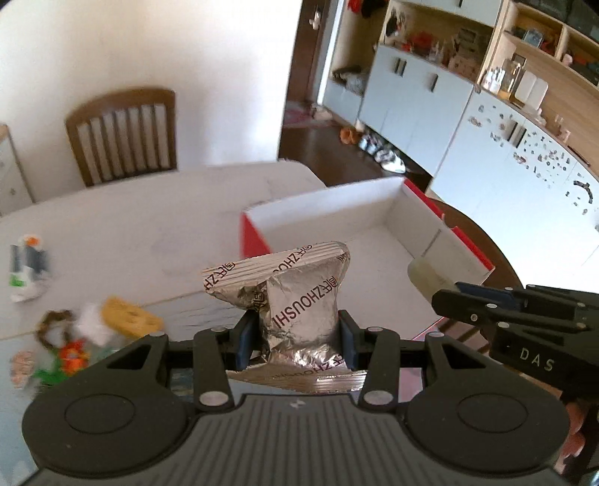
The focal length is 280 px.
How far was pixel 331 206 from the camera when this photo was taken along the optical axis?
15.40 inches

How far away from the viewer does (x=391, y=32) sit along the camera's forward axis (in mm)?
1765

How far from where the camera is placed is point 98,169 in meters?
0.903

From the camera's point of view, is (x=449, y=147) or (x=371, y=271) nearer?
(x=371, y=271)

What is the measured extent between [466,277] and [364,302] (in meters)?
0.162

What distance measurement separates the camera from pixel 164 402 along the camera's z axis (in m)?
0.055

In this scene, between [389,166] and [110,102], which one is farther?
[389,166]

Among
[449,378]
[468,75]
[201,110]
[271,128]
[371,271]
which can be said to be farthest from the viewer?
[468,75]

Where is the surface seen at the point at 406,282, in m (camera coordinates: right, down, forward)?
(0.174, 0.052, 0.422)

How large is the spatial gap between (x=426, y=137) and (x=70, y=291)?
218.3 cm

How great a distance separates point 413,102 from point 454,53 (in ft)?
1.956

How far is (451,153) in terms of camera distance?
1.667 m

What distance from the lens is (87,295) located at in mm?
312

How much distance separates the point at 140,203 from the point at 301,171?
1.093 feet

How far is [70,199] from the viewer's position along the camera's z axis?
423 millimetres

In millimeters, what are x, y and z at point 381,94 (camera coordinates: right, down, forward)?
(719, -1325, 2050)

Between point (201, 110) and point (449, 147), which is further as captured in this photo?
point (449, 147)

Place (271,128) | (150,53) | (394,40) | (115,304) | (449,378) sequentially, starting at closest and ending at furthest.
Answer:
(449,378), (115,304), (150,53), (271,128), (394,40)

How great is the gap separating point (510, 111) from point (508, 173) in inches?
15.40

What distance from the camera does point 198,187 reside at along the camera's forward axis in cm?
49.6

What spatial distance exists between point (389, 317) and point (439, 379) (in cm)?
32.9

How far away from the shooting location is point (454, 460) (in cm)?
3.5

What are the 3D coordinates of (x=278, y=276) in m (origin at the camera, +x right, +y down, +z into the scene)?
(-0.009, 0.012, 0.134)
